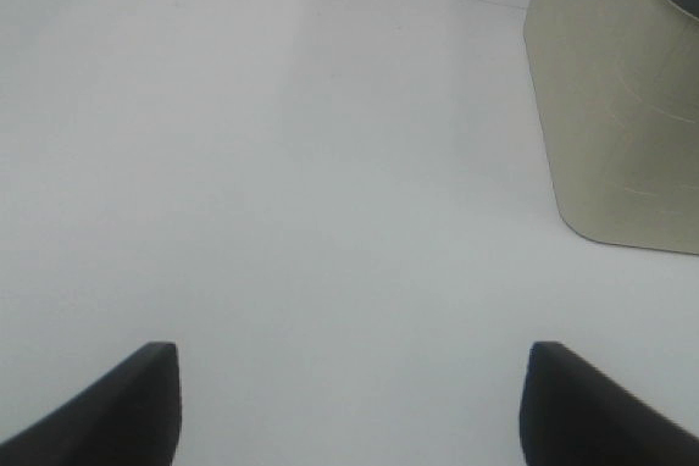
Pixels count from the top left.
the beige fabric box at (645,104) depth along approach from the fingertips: 219 millimeters.
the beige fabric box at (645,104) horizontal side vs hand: Right.
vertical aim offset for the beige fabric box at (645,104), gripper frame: 18 millimeters up.
